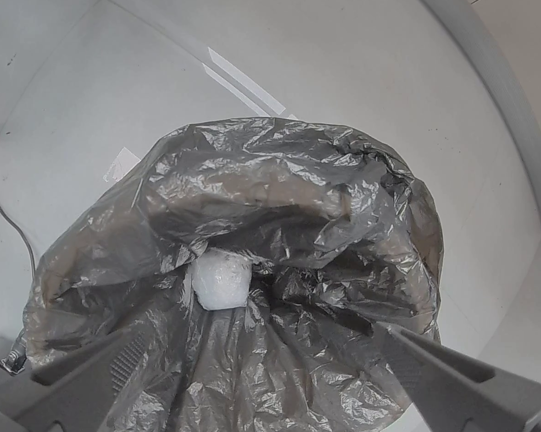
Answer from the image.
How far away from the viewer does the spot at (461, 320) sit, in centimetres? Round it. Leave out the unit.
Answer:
49
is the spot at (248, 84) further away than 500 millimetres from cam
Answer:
no
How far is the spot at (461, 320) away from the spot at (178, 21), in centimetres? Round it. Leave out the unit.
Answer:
87
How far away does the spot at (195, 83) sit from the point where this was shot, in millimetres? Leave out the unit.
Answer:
298
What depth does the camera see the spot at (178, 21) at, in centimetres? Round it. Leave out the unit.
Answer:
28
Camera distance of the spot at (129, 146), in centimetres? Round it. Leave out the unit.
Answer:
29
